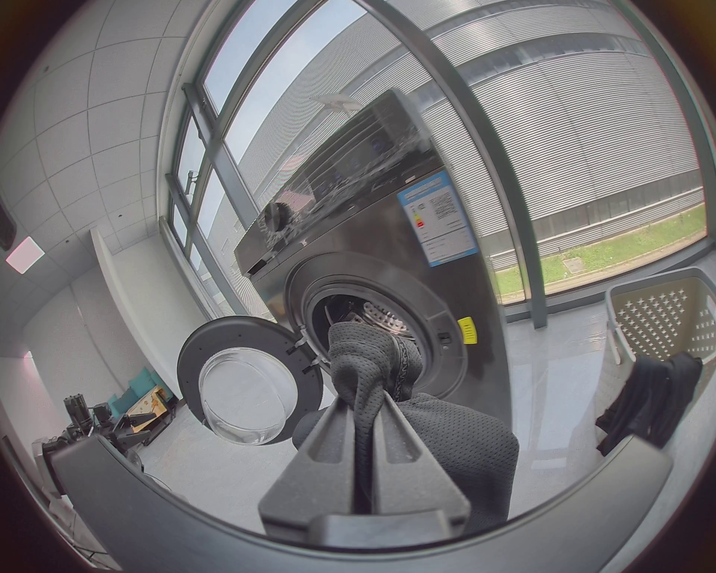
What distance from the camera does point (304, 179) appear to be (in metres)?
0.290

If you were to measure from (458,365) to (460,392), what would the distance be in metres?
0.086

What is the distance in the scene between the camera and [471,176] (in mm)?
633

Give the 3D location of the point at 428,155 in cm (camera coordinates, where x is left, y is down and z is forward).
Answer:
(-8.1, -15.3, 19.2)

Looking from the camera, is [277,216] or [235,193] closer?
[277,216]

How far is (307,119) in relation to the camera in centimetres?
83.5

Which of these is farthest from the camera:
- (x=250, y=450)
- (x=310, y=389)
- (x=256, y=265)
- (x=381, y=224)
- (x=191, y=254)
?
(x=191, y=254)

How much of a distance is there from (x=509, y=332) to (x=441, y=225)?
83.7 cm

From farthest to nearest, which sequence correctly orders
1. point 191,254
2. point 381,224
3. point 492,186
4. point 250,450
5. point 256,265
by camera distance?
point 191,254
point 250,450
point 492,186
point 256,265
point 381,224

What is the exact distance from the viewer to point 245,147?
1135 mm

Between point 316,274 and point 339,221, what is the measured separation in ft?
0.453

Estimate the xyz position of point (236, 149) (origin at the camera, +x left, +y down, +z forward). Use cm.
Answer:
(97.9, -109.5, 118.7)

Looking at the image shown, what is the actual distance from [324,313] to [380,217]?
0.357m

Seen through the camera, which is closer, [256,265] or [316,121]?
[256,265]

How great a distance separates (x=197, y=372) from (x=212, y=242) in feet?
7.832

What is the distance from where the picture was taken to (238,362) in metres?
0.465

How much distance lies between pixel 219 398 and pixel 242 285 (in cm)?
202.3

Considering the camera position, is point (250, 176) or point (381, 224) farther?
point (250, 176)

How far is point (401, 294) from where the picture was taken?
0.318 meters

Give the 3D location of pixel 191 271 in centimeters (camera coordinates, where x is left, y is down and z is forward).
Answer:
(302.8, -27.5, 282.3)

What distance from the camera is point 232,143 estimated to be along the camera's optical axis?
1.176 metres

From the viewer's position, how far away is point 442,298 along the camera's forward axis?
27.7 cm

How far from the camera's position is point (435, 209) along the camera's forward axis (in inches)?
8.67
